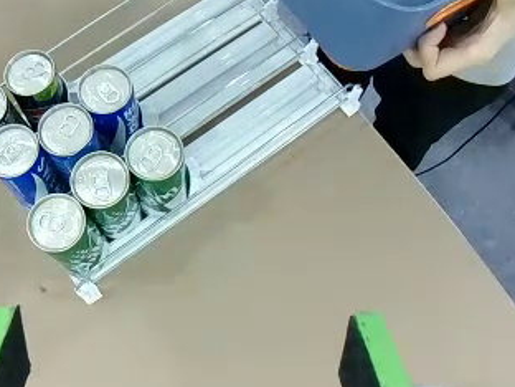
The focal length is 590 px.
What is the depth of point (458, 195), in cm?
154.3
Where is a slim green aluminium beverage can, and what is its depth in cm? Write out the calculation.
Pixel: (154, 156)
Opposite edges: (135, 177), (183, 160)
Span in pixels = sqrt((183 - 135)^2 + (177 - 160)^2) = 51 px
Actual span ≈ 4.4 cm
Distance = focal length * actual span / span in pixels = 590 * 4.4 / 51 = 50.9 cm
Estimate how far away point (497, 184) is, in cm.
154.3
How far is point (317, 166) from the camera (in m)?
0.653
